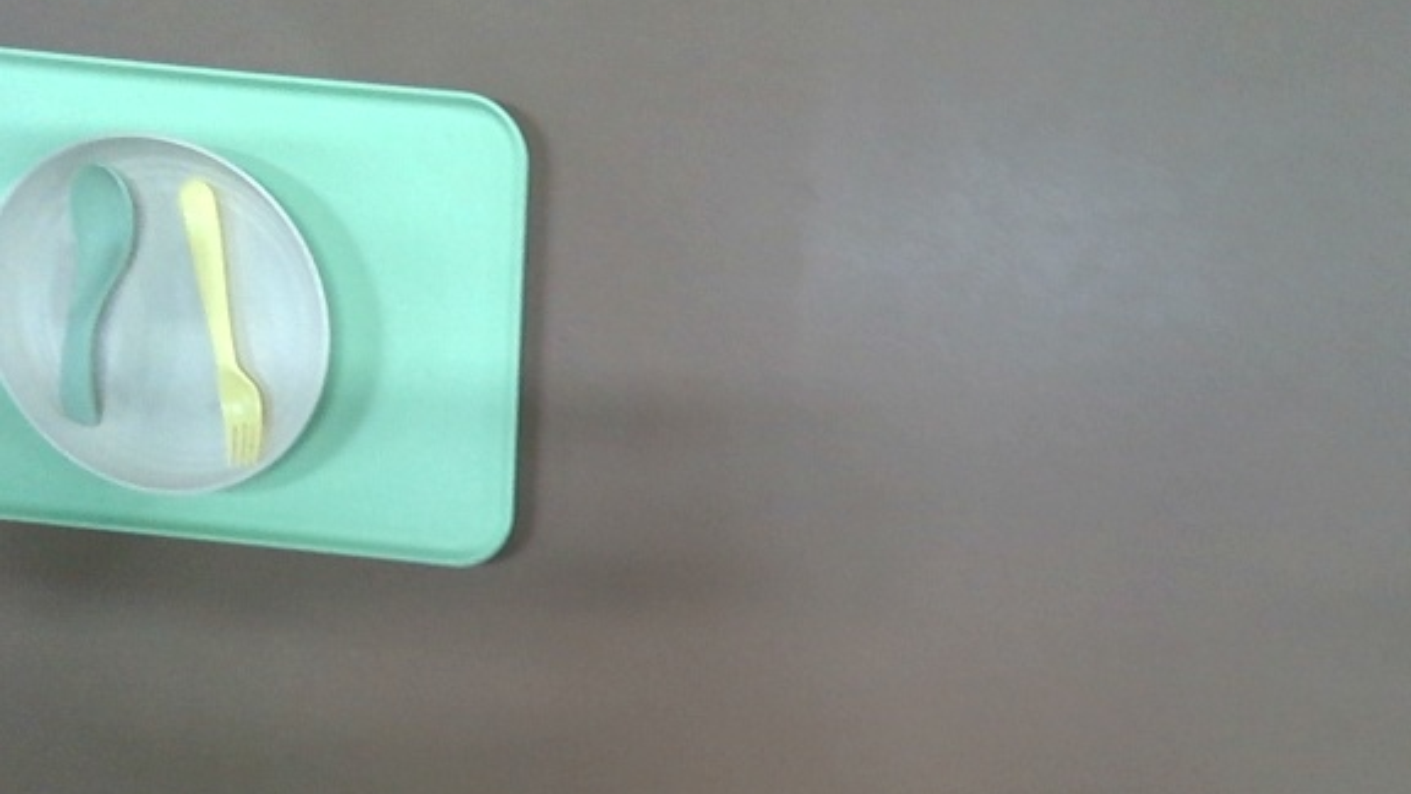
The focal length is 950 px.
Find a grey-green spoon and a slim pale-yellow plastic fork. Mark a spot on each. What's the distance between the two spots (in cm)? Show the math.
Grey-green spoon: at (101, 197), depth ≈ 51.7 cm
Slim pale-yellow plastic fork: at (199, 202), depth ≈ 52.9 cm
Offset across the image ≈ 4.7 cm
Depth offset = 52.9 − 51.7 = 1.2 cm
Distance = √(offset across the image² + depth offset²) = √(4.7² + 1.2²) = 4.9 cm
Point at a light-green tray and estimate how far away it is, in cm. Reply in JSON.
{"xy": [400, 185], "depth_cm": 52.9}
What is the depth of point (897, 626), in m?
0.571
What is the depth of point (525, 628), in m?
0.580
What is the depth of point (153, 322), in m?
0.546
